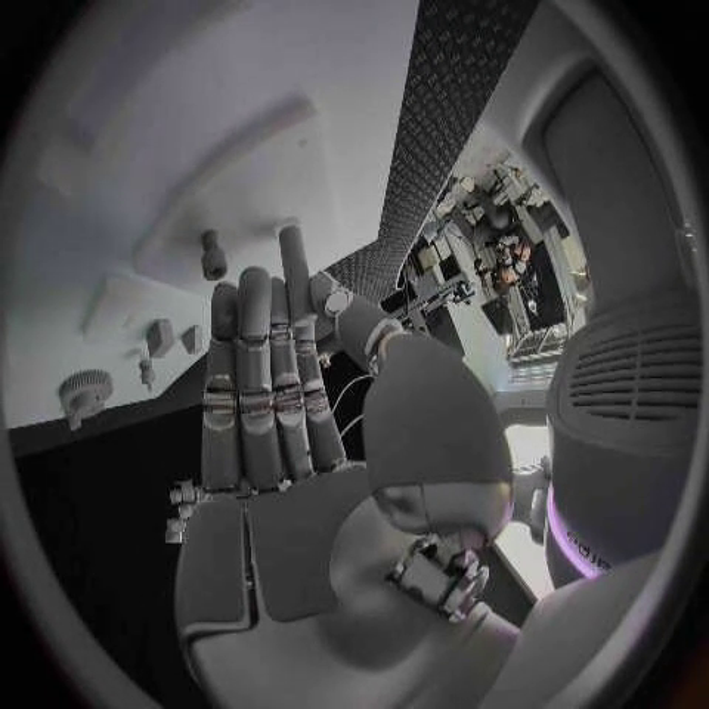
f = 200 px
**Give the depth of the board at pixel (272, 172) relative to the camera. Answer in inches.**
about 3.1 inches

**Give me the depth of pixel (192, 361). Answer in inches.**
about 8.4 inches

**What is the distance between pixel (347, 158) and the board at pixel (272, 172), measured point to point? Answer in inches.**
about 1.9 inches

